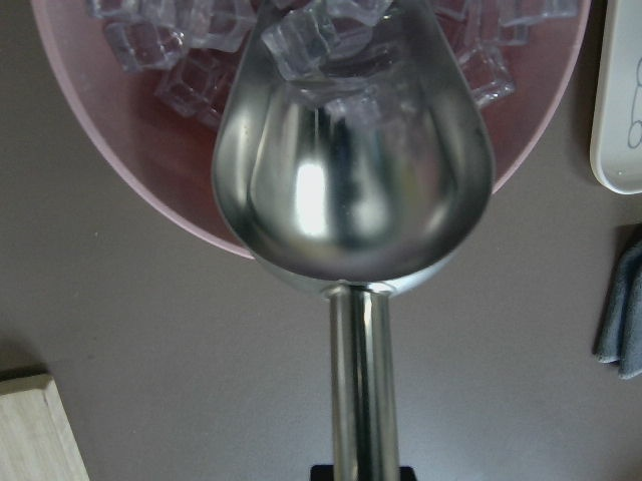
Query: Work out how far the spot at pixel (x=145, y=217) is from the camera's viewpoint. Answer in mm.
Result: 262
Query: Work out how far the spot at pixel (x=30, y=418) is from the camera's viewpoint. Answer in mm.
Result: 267
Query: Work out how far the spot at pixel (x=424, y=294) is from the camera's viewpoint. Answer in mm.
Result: 321
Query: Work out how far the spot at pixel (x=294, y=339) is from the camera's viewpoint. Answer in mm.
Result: 310
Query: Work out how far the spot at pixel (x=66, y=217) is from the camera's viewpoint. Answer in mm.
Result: 253
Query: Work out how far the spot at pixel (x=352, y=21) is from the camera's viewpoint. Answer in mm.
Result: 141
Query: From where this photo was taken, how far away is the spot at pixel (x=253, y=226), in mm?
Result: 124
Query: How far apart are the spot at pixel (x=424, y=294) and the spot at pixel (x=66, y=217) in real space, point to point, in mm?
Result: 227
